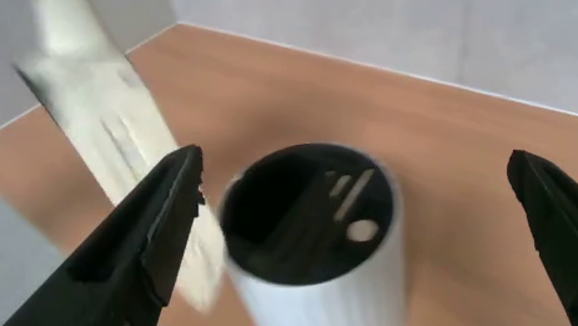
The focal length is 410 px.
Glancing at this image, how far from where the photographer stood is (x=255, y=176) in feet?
1.188

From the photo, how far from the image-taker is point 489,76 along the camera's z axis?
2.233ft

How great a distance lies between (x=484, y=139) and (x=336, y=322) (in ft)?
1.495

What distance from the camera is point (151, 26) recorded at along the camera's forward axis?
1.103 m

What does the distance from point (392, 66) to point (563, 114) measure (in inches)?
12.58

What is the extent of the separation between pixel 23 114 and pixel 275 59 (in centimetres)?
56.3

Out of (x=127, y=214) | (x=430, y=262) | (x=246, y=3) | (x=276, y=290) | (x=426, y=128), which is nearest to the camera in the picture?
(x=127, y=214)

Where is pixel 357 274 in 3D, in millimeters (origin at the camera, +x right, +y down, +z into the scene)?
(48, 77, 278)

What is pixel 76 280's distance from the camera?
7.2cm

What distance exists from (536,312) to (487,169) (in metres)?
0.227

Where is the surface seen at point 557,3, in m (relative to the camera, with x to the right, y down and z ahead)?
(0.382, -0.228, 0.546)

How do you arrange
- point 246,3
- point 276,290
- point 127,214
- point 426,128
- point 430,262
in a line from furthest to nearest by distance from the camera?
point 246,3
point 426,128
point 430,262
point 276,290
point 127,214

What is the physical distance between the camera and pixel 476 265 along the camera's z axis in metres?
0.475

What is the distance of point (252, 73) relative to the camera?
0.936 m

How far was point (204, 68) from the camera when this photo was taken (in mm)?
1001

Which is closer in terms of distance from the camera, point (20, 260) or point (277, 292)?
point (277, 292)

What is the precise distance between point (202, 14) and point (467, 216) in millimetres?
861

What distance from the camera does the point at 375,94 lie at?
783mm

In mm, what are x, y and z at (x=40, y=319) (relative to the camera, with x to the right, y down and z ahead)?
(-37, 23, 64)

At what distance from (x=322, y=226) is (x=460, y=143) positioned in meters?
0.420

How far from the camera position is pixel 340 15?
0.806 metres

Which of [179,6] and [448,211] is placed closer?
[448,211]
